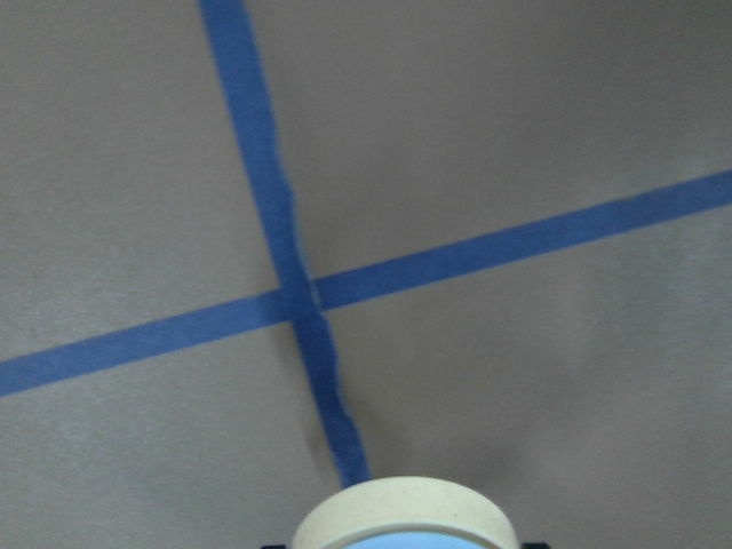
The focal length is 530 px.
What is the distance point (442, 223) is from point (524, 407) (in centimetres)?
7.4

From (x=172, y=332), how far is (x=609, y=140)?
0.143 m

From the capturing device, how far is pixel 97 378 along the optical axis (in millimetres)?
167

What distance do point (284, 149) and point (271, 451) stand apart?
103 mm

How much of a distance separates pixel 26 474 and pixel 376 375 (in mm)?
122

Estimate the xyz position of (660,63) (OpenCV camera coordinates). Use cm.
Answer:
(8.3, -6.0, 14.9)

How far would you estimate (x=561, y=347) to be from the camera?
0.583ft

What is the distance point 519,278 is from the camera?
0.168 m

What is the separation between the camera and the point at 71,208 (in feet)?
0.481

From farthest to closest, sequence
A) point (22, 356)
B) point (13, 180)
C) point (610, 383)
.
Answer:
point (610, 383), point (22, 356), point (13, 180)

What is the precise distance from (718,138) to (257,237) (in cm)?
14.2

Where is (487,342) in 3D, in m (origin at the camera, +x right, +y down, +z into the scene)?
(0.040, 0.022, 0.175)

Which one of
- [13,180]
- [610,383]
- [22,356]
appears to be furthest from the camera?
[610,383]

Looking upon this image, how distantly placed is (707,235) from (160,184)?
0.168 m

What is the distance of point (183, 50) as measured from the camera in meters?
0.134

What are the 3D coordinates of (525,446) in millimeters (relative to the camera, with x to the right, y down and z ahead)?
(57, 61, 190)

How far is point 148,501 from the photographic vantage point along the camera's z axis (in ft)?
0.609

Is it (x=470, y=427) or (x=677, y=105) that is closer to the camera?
(x=677, y=105)

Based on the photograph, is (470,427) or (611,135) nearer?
(611,135)

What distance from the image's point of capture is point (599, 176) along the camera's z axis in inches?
6.25

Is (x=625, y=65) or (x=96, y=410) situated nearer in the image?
(x=625, y=65)

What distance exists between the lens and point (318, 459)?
187mm

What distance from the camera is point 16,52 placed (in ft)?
0.427
